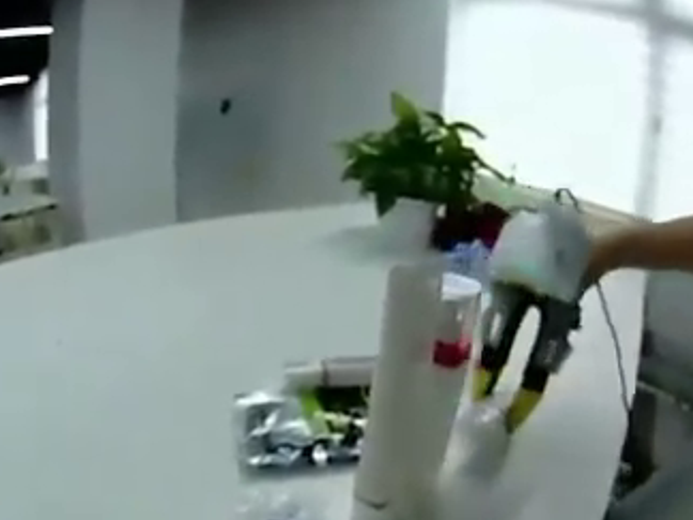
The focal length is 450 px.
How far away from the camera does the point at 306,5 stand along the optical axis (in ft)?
8.815

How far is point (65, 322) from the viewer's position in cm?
54.8

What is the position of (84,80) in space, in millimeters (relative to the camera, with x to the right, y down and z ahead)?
(-1441, -1156, 2200)

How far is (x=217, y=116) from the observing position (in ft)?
10.492

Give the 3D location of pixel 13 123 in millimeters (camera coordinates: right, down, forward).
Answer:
(-3759, -1922, 4175)

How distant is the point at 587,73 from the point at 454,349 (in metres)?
2.318

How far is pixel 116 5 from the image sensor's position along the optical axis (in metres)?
2.192

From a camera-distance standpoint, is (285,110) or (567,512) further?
(285,110)

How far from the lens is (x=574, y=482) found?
0.332m

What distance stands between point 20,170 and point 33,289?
179.00 inches

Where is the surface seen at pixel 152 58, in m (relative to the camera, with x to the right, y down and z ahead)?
(-1.140, -1.352, 2.506)

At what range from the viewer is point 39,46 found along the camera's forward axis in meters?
4.141

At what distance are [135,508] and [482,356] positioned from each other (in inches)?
12.60

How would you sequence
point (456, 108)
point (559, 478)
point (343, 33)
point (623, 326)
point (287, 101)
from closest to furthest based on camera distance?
point (559, 478)
point (623, 326)
point (456, 108)
point (343, 33)
point (287, 101)

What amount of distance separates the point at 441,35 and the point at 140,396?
2511 mm

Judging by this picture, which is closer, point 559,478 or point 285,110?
point 559,478

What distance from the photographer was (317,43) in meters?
2.703

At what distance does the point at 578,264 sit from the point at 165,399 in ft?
1.265

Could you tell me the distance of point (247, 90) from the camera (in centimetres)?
302.9

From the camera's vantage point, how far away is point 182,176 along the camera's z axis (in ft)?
11.437

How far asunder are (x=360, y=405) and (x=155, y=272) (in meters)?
0.540

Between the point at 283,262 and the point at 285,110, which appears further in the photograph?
the point at 285,110

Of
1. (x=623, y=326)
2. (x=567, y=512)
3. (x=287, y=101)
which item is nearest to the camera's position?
(x=567, y=512)
